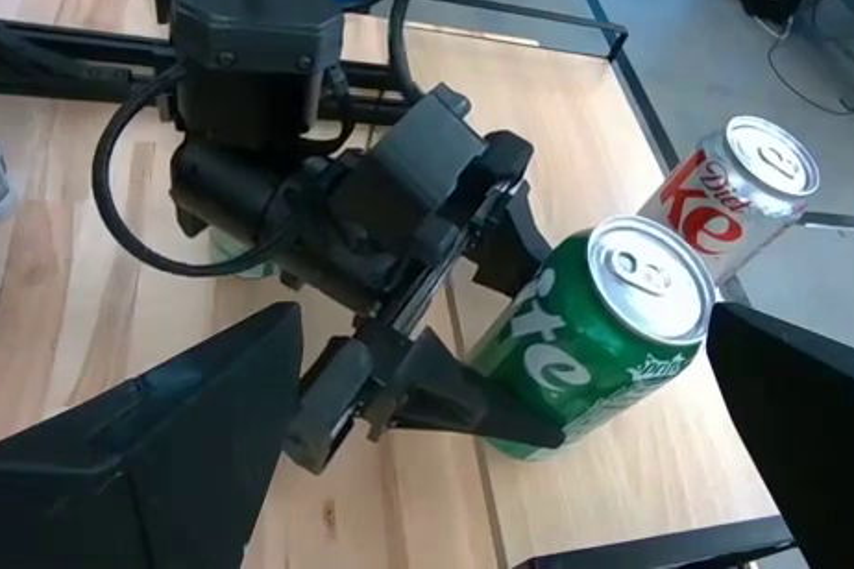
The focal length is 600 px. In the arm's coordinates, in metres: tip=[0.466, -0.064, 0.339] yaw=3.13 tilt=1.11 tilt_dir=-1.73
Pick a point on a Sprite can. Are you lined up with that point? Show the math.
Sprite can: at (603, 335)
Going straight down, the gripper lands: below the image
Offset right in the image ≈ 0.057 m
Offset up in the image ≈ 0.052 m
Image right, in the arm's axes = (cos(yaw), sin(yaw)) = (cos(3.13), sin(3.13)) = (-1.000, 0.012)
Image up, in the arm's axes = (-sin(yaw), cos(yaw)) = (-0.012, -1.000)
Move = offset right × image right + offset up × image up = 0.057 × (-1.000, 0.012) + 0.052 × (-0.012, -1.000) = (-0.058, -0.051) m
New position = tip + move = (0.466, -0.064) + (-0.058, -0.051) = (0.408, -0.115) m
Distance to move = √((-0.058)² + (-0.051)²) = 0.077 m
Lined up (within 0.02 m)? 0.077 ≥ 0.02, so no
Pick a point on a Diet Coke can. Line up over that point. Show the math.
Diet Coke can: at (731, 187)
Going straight down, the gripper lands: below the image
Offset right in the image ≈ 0.149 m
Offset up in the image ≈ 0.158 m
Image right, in the arm's axes = (cos(yaw), sin(yaw)) = (cos(3.13), sin(3.13)) = (-1.000, 0.012)
Image up, in the arm's axes = (-sin(yaw), cos(yaw)) = (-0.012, -1.000)
Move = offset right × image right + offset up × image up = 0.149 × (-1.000, 0.012) + 0.158 × (-0.012, -1.000) = (-0.151, -0.156) m
New position = tip + move = (0.466, -0.064) + (-0.151, -0.156) = (0.315, -0.220) m
Distance to move = √((-0.151)² + (-0.156)²) = 0.217 m
Lined up already (within 0.02 m)? 0.217 ≥ 0.02, so no
